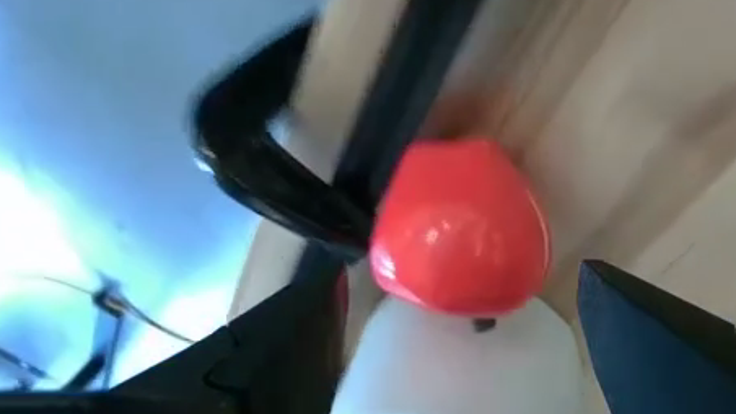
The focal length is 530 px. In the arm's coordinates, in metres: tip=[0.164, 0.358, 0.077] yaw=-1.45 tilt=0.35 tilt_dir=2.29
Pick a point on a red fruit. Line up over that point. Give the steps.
Red fruit: at (460, 229)
Going straight down, the gripper lands at: (529, 125)
Gap right in the picture ≈ -0.013 m
Gap up in the picture ≈ -0.015 m
Picture right, in the arm's axes = (cos(yaw), sin(yaw)) = (cos(-1.45), sin(-1.45)) = (0.121, -0.993)
Picture up, in the arm's axes = (-sin(yaw), cos(yaw)) = (0.993, 0.121)
Move = gap right × picture right + gap up × picture up = -0.013 × (0.121, -0.993) + (-0.015) × (0.993, 0.121) = (-0.016, 0.011) m
New position = tip + move = (0.164, 0.358) + (-0.016, 0.011) = (0.148, 0.369) m
Length of the move = √((-0.016)² + 0.011²) = 0.019 m
Lined up already (within 0.02 m)? 0.019 < 0.02, so yes
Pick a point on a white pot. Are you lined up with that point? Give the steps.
White pot: at (446, 396)
Going straight down, the gripper lands at: (529, 125)
Gap right in the picture ≈ -0.012 m
Gap up in the picture ≈ -0.071 m
Picture right, in the arm's axes = (cos(yaw), sin(yaw)) = (cos(-1.45), sin(-1.45)) = (0.121, -0.993)
Picture up, in the arm's axes = (-sin(yaw), cos(yaw)) = (0.993, 0.121)
Move = gap right × picture right + gap up × picture up = -0.012 × (0.121, -0.993) + (-0.071) × (0.993, 0.121) = (-0.072, 0.003) m
New position = tip + move = (0.164, 0.358) + (-0.072, 0.003) = (0.092, 0.361) m
Length of the move = √((-0.072)² + 0.003²) = 0.072 m
Lined up (within 0.02 m)? 0.072 ≥ 0.02, so no
